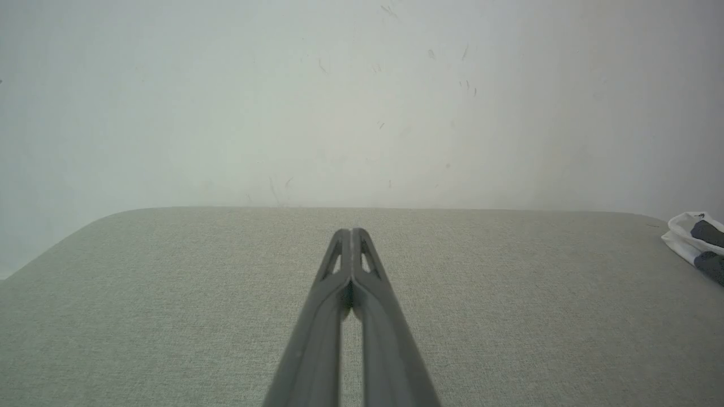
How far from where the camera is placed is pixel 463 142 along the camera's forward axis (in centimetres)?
58.4

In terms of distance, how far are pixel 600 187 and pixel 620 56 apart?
300mm

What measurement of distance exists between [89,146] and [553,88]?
95.0cm

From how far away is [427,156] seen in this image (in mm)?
595

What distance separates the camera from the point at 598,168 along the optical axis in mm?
631

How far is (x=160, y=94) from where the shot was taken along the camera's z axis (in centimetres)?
51.2

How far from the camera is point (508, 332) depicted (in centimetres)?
23.9

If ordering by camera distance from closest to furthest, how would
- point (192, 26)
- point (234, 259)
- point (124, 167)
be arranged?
point (234, 259), point (192, 26), point (124, 167)

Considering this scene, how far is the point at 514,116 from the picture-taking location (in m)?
0.565

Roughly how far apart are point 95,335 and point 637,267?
58.0 centimetres

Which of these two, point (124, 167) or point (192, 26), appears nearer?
point (192, 26)

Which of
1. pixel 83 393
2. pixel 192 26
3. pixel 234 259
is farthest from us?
pixel 192 26

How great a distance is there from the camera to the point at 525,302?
269 millimetres

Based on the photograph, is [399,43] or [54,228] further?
[54,228]

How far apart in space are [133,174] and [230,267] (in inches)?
17.98

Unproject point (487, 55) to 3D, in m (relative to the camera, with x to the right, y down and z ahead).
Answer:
(0.234, -0.260, 0.507)

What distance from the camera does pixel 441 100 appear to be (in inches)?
21.35

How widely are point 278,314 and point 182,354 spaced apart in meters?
0.079

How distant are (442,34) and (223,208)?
1.621 feet

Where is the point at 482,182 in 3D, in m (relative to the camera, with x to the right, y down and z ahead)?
(0.276, -0.030, 0.630)

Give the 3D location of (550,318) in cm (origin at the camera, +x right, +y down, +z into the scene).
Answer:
(17.6, 11.4, 25.2)

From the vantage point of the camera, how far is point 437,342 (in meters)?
0.231

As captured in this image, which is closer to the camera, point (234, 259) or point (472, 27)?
point (234, 259)
